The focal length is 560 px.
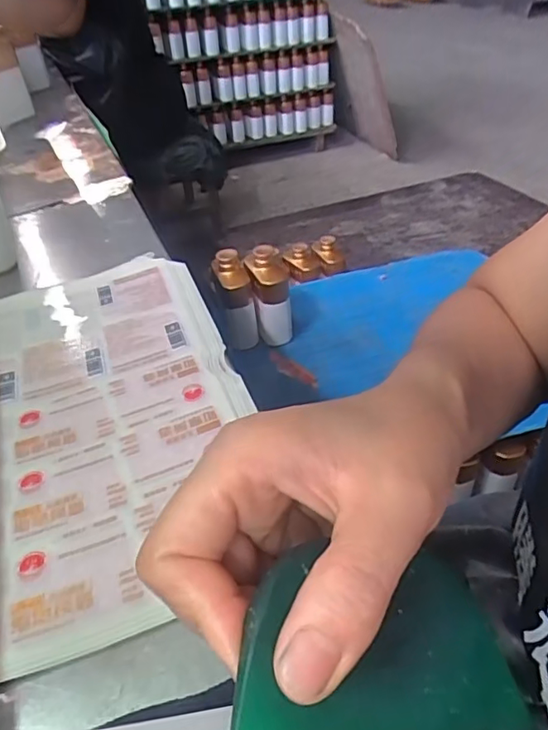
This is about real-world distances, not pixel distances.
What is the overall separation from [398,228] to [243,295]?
3.343 ft

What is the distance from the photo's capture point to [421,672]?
15.1 cm

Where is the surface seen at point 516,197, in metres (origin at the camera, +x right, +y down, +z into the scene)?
(0.805, -0.557, 1.854)

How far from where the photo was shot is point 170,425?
0.42 metres

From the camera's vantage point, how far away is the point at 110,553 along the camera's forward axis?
341 millimetres

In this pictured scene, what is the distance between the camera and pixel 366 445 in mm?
165

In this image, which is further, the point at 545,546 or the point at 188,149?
the point at 188,149

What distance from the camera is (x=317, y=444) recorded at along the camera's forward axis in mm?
162

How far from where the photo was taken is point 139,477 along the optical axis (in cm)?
38.4

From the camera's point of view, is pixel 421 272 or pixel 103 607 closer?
pixel 103 607

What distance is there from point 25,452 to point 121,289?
218 mm

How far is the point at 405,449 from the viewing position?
16.5cm

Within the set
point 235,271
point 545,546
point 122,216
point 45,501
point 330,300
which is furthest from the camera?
point 330,300

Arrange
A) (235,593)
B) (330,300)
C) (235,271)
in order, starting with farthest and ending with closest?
1. (330,300)
2. (235,271)
3. (235,593)

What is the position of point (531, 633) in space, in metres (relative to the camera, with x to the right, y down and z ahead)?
(0.115, 0.121, 0.251)

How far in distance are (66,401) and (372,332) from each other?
73.2 centimetres

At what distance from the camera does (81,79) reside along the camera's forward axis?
161.7 centimetres

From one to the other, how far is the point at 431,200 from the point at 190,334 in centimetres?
169.0

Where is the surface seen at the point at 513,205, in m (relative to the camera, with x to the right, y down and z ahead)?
(0.777, -0.517, 1.808)

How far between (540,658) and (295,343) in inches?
32.73

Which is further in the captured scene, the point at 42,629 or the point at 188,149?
the point at 188,149

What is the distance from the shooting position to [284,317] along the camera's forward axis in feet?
3.35

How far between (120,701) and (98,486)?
14.0cm
